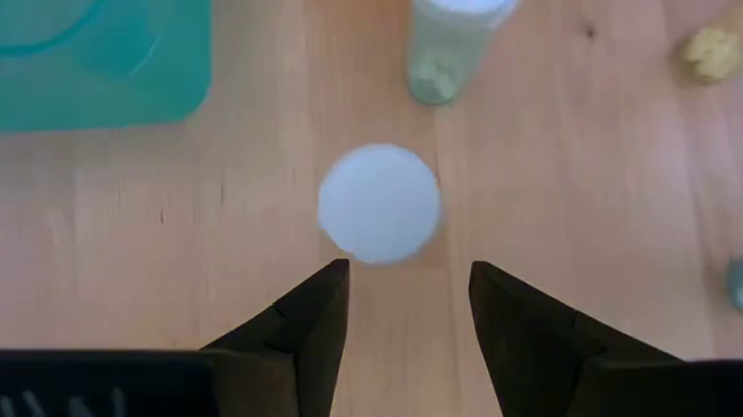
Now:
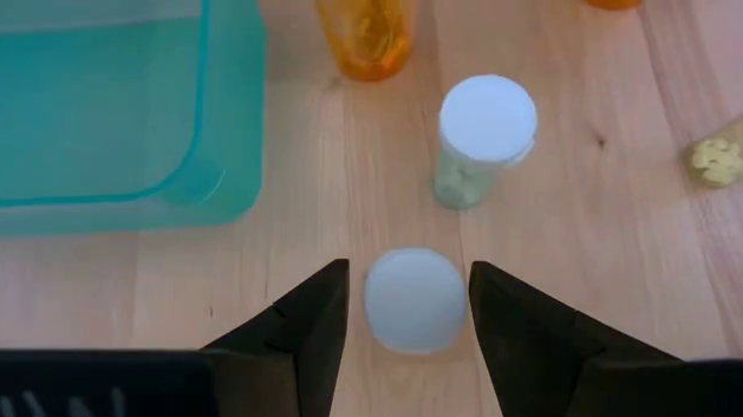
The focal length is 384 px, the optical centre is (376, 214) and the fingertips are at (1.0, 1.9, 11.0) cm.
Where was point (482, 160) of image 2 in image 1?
[459, 10]
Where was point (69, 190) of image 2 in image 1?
out of view
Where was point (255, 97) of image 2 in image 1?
out of view
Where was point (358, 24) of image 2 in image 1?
out of view
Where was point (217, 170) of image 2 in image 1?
[151, 37]
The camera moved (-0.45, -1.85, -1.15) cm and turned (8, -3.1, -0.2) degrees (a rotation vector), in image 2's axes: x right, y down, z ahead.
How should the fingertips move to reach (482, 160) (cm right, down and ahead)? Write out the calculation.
Match in image 1: (459, 10)
Lens distortion: small
With the camera's turn undone = (459, 10) rotated by (-8, 3.1, 0.2) degrees = (476, 73)
Shift in y = 73 - 160 = -87 px
Pixels from centre = 73 - 214 = -141 px
Depth = (focal length * move down - pixels from centre * move ahead) / shift = (384 * (-1.85) - (-141) * (-1.15)) / (-87) = (-710.4 - 162.15) / (-87) = -872.55 / (-87) = 10.0 cm
Right of the camera = (x - centre x) * depth / focal length = (482 - 376) * 10.0 / 384 = 2.8 cm
Down from the camera = (y - centre y) * depth / focal length = (160 - 214) * 10.0 / 384 = -1.4 cm
From the fingertips = (right, down, depth) - fingertips = (2.8, -1.4, 10.0) - (1.0, 1.9, 11.0) = (1.8, -3.3, -1.0) cm
Between the fingers? no
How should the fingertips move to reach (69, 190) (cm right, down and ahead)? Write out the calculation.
Match in image 1: out of view, so can't triangulate
Depth ≈ 18.0 cm
Right of the camera ≈ -14.6 cm
Down from the camera ≈ -1.2 cm
From the fingertips = (right, down, depth) - fingertips = (-14.6, -1.2, 18.0) - (1.0, 1.9, 11.0) = (-15.6, -3.1, 7.0) cm
Between the fingers? no
